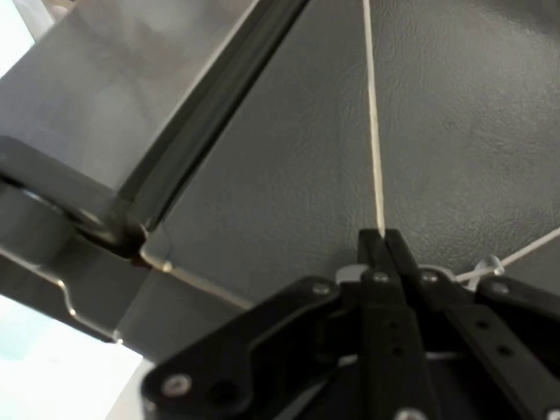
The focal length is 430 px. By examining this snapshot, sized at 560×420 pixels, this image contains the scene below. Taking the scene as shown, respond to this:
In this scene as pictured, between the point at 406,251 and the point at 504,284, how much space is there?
0.035m

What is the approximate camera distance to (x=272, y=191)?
0.186 m

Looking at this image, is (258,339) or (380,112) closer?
(258,339)

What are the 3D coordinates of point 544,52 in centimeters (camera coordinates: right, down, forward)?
(15.3, -9.1, 24.1)

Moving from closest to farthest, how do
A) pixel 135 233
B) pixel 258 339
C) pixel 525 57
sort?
pixel 258 339 < pixel 135 233 < pixel 525 57

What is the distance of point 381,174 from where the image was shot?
0.197 meters

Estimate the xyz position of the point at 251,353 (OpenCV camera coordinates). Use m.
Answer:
(-0.006, 0.032, 0.095)

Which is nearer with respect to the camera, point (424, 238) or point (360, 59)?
point (424, 238)

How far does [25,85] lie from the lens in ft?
0.568

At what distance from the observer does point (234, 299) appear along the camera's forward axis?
17.0 cm

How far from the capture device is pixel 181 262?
17.0cm

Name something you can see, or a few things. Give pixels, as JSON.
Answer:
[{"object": "string", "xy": [373, 128]}]

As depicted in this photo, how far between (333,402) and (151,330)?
108mm

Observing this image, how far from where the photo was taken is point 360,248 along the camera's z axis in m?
0.156

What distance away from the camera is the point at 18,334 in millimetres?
1377

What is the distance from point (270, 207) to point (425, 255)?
0.072m

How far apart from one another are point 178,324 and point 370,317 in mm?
98

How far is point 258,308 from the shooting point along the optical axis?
11.2cm
